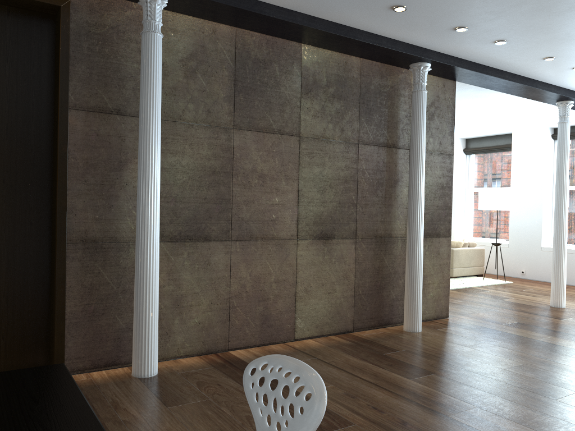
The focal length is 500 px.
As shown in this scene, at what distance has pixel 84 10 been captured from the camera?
374 cm

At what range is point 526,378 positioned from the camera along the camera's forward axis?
156 inches

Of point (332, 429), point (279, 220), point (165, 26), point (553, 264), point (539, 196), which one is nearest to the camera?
point (332, 429)

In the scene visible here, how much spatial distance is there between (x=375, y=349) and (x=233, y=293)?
144 cm

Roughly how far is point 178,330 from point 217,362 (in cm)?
43

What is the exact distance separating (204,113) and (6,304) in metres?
2.15

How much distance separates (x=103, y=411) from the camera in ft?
10.3

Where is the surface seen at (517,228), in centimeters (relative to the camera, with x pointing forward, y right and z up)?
(1008, 466, -27)

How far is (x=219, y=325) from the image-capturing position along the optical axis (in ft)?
14.5

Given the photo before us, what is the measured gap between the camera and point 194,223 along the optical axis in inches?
168

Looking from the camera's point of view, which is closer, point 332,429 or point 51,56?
point 332,429

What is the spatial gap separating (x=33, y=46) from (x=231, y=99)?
5.20ft

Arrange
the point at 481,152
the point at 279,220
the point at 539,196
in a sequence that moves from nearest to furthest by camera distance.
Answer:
the point at 279,220 < the point at 539,196 < the point at 481,152

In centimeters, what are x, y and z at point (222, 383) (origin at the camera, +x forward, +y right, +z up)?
(367, -48, -124)

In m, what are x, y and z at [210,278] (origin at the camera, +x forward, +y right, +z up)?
(4.37, -0.68, -0.55)

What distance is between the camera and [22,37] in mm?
3732

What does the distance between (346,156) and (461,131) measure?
6126 mm

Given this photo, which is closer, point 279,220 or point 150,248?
point 150,248

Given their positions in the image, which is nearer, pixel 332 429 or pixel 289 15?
pixel 332 429

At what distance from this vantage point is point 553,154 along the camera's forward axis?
32.1 feet

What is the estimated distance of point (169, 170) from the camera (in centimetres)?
414

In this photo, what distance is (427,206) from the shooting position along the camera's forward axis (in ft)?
19.2

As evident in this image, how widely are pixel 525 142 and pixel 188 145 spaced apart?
8064 millimetres
